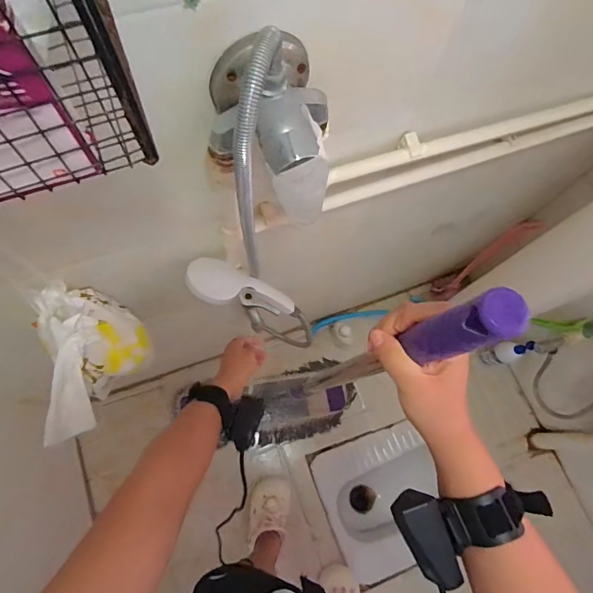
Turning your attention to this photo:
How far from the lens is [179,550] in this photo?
1.25 metres

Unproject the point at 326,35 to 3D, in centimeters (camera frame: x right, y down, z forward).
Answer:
(2.5, -22.9, 37.2)

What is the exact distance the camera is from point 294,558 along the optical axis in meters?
1.31

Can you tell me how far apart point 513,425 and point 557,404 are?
0.620 feet

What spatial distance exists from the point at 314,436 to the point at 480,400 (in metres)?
0.60

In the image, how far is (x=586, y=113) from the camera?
651mm

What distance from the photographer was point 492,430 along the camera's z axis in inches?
57.20

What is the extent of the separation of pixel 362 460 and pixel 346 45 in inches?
49.04

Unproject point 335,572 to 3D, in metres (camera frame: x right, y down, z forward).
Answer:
(0.117, 0.845, 1.279)

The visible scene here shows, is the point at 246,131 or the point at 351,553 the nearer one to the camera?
the point at 246,131

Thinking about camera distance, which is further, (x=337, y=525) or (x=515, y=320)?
(x=337, y=525)

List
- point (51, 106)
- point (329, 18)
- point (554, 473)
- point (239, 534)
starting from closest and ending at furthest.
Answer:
1. point (51, 106)
2. point (329, 18)
3. point (239, 534)
4. point (554, 473)

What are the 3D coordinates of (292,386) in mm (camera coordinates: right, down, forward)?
(-16, 300, 1386)

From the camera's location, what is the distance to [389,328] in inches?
13.33

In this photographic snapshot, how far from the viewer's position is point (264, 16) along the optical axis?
0.32 meters

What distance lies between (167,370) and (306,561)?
0.75 meters

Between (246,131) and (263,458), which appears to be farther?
(263,458)

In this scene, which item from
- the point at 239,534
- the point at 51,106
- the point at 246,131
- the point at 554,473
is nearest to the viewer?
the point at 51,106

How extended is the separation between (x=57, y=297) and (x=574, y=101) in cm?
75.0

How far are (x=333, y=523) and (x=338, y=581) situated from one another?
0.15 meters

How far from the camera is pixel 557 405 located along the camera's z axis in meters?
1.32

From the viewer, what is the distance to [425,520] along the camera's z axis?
332mm

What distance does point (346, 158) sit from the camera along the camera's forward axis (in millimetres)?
545
